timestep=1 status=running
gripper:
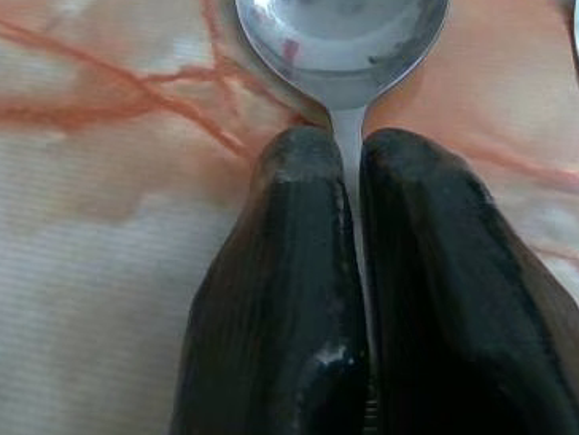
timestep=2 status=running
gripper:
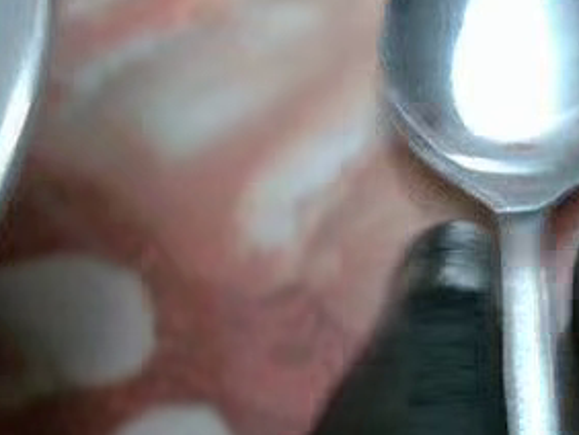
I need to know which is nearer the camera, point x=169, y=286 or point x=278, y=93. point x=169, y=286
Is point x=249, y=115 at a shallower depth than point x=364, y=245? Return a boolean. False
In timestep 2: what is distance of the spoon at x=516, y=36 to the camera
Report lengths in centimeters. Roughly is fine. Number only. 12
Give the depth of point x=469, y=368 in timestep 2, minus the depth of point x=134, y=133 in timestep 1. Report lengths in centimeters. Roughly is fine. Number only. -4
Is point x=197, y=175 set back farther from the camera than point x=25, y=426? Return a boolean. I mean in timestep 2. True
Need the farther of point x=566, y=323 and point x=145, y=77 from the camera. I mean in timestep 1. point x=145, y=77
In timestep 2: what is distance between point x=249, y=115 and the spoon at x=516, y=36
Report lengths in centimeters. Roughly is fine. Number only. 4
